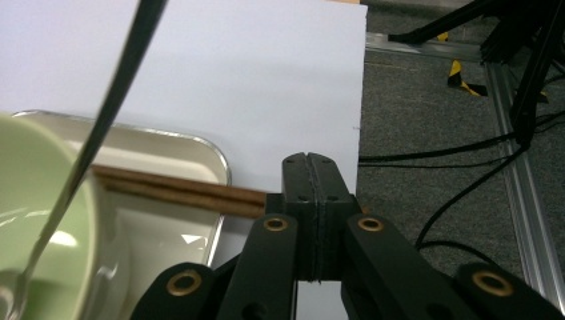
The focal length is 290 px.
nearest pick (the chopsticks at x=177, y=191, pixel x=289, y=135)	the chopsticks at x=177, y=191
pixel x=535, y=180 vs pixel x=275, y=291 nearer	pixel x=275, y=291
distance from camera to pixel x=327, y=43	21.6 centimeters
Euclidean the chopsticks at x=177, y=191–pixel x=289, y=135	7.3 centimeters
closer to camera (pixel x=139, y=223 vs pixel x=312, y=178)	pixel x=312, y=178
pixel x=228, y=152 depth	17.4 centimeters
